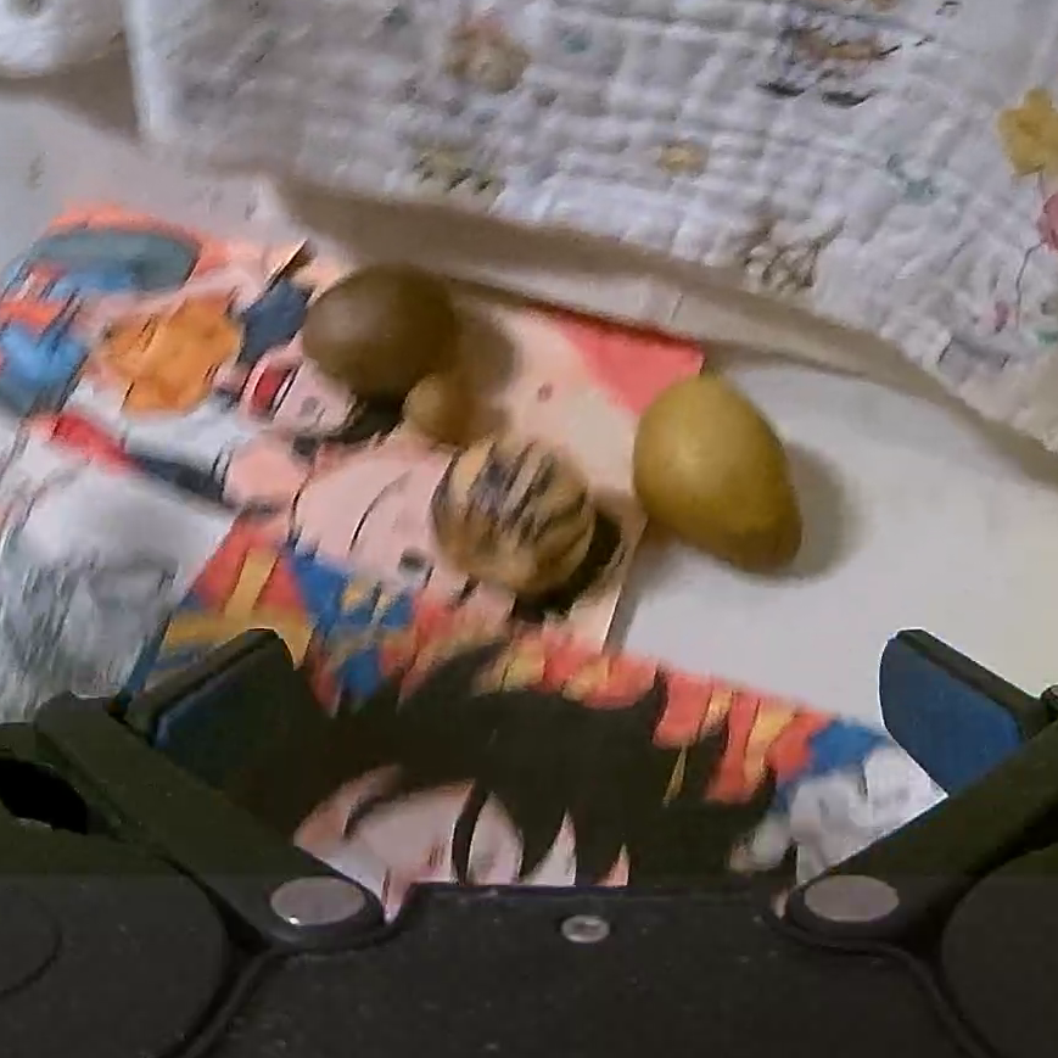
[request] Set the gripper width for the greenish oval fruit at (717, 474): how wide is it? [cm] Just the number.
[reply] 7.4
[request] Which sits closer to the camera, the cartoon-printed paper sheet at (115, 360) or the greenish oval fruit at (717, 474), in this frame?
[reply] greenish oval fruit
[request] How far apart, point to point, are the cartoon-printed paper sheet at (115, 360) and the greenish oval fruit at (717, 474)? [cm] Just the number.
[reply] 27.6
